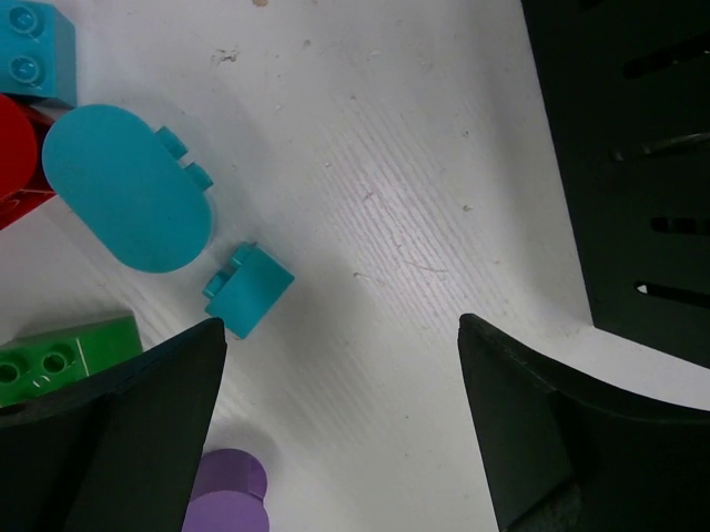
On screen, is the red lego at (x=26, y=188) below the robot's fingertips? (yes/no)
No
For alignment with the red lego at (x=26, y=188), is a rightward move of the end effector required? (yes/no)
No
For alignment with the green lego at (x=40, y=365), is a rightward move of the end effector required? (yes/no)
No
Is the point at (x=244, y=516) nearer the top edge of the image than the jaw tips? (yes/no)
No
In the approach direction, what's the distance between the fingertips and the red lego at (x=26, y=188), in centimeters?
3.5 cm
